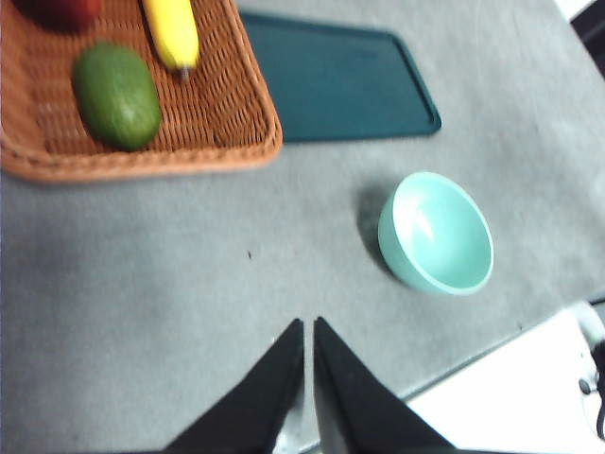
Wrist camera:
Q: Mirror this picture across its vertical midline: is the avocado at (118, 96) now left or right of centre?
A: Right.
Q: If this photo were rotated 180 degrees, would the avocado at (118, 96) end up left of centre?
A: No.
